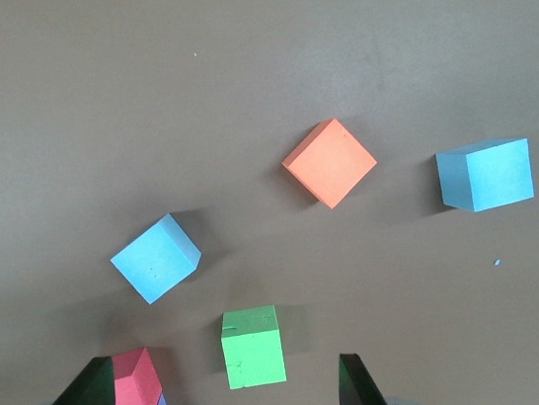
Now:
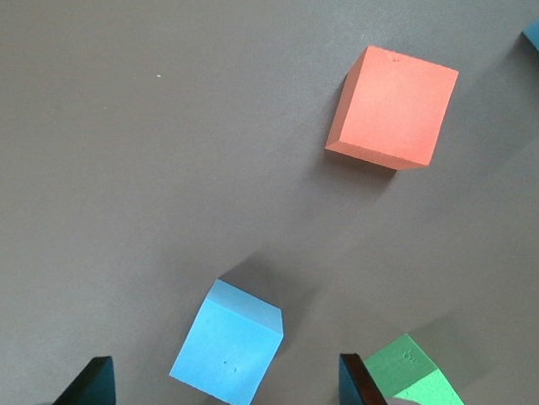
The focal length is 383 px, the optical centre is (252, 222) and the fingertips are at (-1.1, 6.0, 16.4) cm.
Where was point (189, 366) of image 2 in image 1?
[126, 260]
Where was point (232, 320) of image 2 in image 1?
[168, 244]
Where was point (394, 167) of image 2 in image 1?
[317, 198]
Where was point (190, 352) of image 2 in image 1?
[131, 251]
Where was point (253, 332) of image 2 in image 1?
[177, 258]
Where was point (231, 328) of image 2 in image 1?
[165, 249]
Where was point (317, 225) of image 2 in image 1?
[251, 210]
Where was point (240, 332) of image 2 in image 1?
[169, 254]
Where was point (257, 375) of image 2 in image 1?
[166, 286]
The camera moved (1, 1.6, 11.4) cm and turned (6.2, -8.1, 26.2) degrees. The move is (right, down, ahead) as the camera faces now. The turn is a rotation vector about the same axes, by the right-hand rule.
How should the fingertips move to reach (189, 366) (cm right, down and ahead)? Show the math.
Same point in image 1: (126, 260)
Lens distortion: small
Corrected for the turn = (126, 260) rotated by (-6.2, 8.1, -26.2) degrees = (218, 339)
Shift in x = 218 - 189 = 29 px
Pixels from centre = 218 - 252 = -34 px
Depth = (focal length × move right - pixels from centre × move ahead) / shift = (383 × 1 - (-34) × 11.4) / 29 = (383 - (-387.6)) / 29 = 770.6 / 29 = 26.6 cm
Right of the camera = (x - centre x) × depth / focal length = (189 - 252) × 26.6 / 383 = -4.4 cm
Down from the camera = (y - centre y) × depth / focal length = (366 - 222) × 26.6 / 383 = 10.0 cm
Offset = (right, down, depth) - fingertips = (-4.4, 10.0, 26.6) - (-1.1, 6.0, 16.4) = (-3.3, 4.0, 10.2) cm
Would the fingertips close on that exact spot? no
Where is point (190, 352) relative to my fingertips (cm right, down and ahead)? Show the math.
Same point in image 1: (131, 251)
Lens distortion: small
Corrected for the turn = (131, 251) rotated by (-6.2, 8.1, -26.2) degrees = (219, 329)
Shift in x = 219 - 190 = 29 px
Pixels from centre = 219 - 252 = -33 px
Depth = (focal length × move right - pixels from centre × move ahead) / shift = (383 × 1 - (-33) × 11.4) / 29 = (383 - (-376.2)) / 29 = 759.2 / 29 = 26.2 cm
Right of the camera = (x - centre x) × depth / focal length = (190 - 252) × 26.2 / 383 = -4.2 cm
Down from the camera = (y - centre y) × depth / focal length = (352 - 222) × 26.2 / 383 = 8.9 cm
Offset = (right, down, depth) - fingertips = (-4.2, 8.9, 26.2) - (-1.1, 6.0, 16.4) = (-3.1, 2.9, 9.8) cm
Would the fingertips close on that exact spot? no
